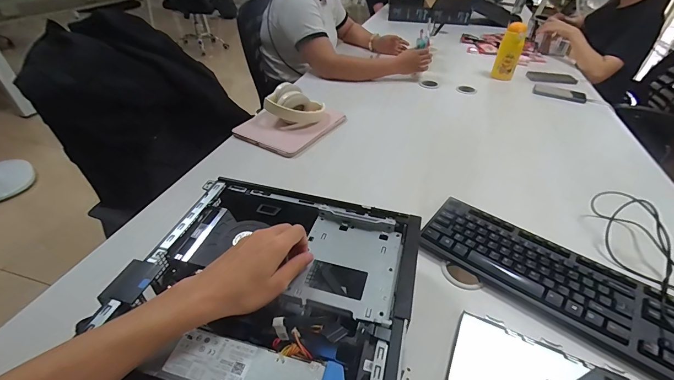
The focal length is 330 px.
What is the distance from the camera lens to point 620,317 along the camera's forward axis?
419 mm

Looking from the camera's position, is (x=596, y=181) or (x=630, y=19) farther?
(x=630, y=19)

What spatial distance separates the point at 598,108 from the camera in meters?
1.014

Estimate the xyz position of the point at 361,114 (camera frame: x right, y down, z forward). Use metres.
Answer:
(0.070, -0.209, 0.915)

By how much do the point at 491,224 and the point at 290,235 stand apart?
361mm

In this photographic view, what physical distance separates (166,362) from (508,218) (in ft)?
1.942

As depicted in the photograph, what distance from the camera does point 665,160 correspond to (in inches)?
59.05

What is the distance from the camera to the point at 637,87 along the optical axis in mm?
1644

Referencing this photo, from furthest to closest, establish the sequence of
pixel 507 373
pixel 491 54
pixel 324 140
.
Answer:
pixel 491 54
pixel 324 140
pixel 507 373

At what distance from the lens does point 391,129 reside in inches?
34.73

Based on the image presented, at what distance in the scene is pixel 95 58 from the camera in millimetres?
604

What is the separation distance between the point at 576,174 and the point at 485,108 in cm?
35.6

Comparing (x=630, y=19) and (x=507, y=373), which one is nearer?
(x=507, y=373)

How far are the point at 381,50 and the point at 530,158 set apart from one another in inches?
33.21

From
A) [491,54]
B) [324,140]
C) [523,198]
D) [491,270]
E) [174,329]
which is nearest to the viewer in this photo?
[174,329]

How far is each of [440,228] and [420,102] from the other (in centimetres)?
58.7

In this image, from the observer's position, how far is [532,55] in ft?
4.779

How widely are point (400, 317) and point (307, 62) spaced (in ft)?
3.540

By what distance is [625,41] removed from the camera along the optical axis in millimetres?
1400

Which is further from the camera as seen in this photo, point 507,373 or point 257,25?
point 257,25

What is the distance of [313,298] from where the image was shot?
36.1cm

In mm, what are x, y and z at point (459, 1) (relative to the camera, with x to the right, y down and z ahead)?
(696, -1066, 1852)

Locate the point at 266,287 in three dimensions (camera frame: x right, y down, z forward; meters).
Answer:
(-0.072, 0.100, 0.334)
